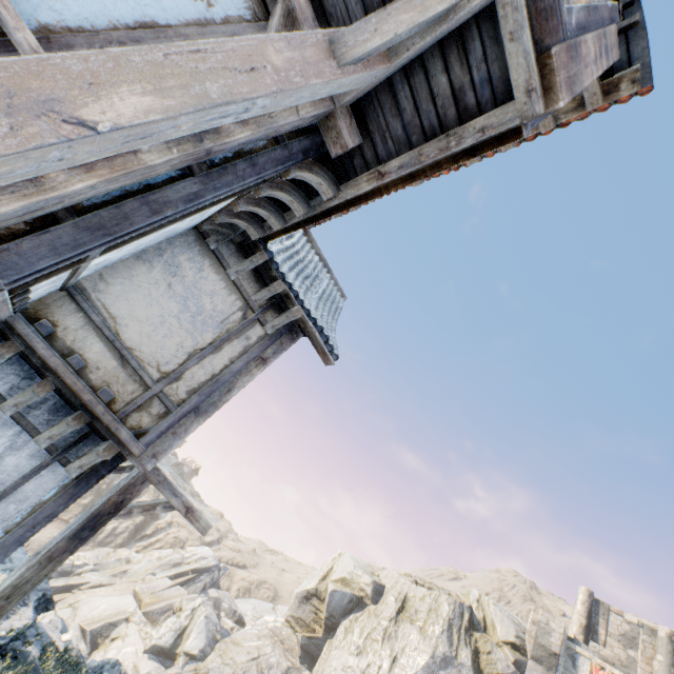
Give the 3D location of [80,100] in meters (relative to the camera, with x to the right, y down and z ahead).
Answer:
(-0.91, -0.84, 1.20)

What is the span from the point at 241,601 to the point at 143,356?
1898 inches

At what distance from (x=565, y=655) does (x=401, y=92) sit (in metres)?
32.4

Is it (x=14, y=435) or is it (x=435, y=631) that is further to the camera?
(x=435, y=631)

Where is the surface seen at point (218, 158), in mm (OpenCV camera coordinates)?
(-902, -1359, 2566)

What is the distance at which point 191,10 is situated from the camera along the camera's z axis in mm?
2439

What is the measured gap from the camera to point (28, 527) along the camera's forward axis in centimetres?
387

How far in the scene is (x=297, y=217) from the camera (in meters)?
4.17

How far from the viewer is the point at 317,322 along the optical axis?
571 cm

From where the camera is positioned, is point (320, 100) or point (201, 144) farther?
point (320, 100)

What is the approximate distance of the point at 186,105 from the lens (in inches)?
57.1

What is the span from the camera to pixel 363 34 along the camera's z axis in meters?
2.02

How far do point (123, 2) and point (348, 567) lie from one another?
40.2m

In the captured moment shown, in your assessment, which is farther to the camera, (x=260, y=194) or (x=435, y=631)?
(x=435, y=631)

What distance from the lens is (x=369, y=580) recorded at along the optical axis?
31.1m

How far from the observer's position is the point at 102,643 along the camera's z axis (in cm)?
2553

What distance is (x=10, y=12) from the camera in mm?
1590

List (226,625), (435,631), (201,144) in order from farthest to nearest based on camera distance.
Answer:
(226,625) → (435,631) → (201,144)

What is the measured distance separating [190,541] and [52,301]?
56.7m

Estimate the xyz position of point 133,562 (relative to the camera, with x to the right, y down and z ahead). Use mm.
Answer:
(-21996, 24383, 36375)

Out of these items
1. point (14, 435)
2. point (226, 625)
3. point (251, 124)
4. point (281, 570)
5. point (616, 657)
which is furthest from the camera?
point (281, 570)

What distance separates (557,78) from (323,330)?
436cm

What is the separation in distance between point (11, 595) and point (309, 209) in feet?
18.0
